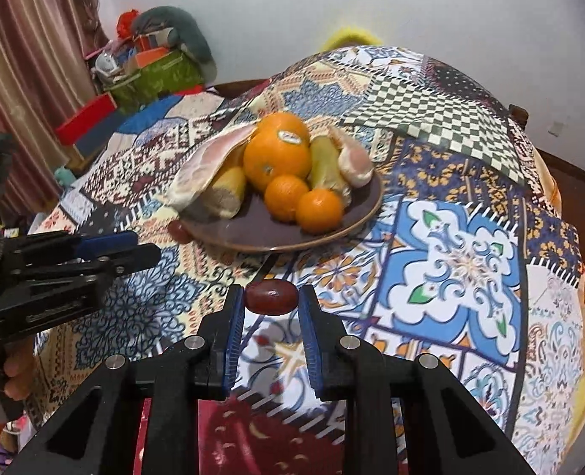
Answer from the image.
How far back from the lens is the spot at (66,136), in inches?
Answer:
26.8
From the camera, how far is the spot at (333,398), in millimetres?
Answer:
69
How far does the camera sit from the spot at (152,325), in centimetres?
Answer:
16.9
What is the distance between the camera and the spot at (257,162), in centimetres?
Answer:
22.1
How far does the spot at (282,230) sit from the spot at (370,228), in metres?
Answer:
0.071
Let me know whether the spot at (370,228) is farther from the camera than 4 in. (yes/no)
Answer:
yes
